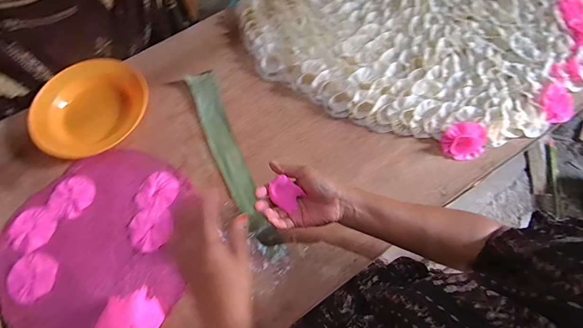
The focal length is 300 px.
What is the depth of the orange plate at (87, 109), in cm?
61.4
